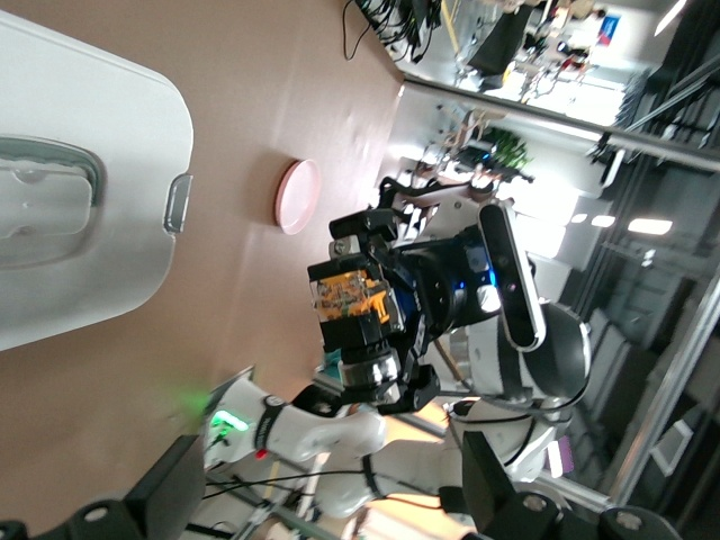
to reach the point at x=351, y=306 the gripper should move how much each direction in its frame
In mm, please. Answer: 3 mm right, 34 mm up and 102 mm forward
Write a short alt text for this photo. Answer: A sideways wrist-camera view shows robot arms beside a brown tabletop with a pink dish and a pale plastic container.
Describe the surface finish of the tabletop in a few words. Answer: Smooth, plain brown with a slight sheen
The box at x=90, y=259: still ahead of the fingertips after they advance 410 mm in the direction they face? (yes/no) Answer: no
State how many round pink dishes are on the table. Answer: There is one round pink dish on the table.
